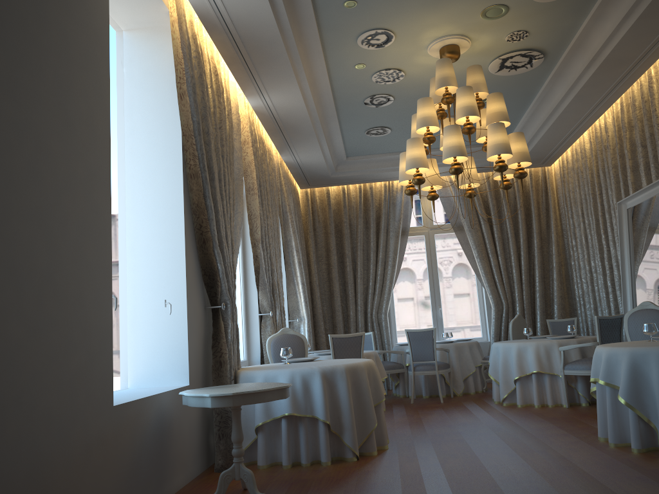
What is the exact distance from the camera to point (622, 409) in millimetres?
4881

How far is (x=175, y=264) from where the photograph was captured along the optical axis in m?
4.98

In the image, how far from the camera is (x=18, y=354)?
2.62m

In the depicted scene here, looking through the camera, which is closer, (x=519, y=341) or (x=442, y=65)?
(x=442, y=65)

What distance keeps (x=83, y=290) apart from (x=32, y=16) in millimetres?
1474

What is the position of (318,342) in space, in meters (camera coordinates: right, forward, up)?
(-0.22, 10.99, -1.84)

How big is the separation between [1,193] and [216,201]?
285 centimetres

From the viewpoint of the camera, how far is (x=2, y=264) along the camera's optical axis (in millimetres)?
2560

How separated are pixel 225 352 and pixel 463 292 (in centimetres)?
1348

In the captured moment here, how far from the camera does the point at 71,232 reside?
3.15 meters

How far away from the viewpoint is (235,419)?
165 inches

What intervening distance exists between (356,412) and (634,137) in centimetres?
569

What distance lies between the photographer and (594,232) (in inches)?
370

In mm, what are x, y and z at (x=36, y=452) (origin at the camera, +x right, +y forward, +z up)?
(-1380, 2687, -968)

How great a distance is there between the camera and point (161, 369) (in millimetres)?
4863

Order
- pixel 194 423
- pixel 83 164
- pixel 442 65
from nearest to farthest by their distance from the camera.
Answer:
pixel 83 164 → pixel 194 423 → pixel 442 65

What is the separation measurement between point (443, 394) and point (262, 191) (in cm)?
433

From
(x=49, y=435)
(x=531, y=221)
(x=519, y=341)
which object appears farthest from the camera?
(x=531, y=221)

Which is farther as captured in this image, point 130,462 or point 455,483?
point 455,483

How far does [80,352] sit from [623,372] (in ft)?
13.6

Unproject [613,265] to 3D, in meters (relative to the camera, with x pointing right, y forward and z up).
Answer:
(4.36, 8.75, -0.29)

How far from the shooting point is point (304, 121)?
312 inches

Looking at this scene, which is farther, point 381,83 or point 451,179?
point 451,179
